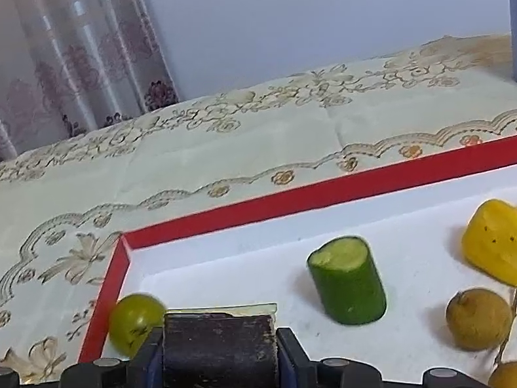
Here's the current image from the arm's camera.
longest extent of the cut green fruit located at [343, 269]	4.4 centimetres
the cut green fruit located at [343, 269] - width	3.1 centimetres
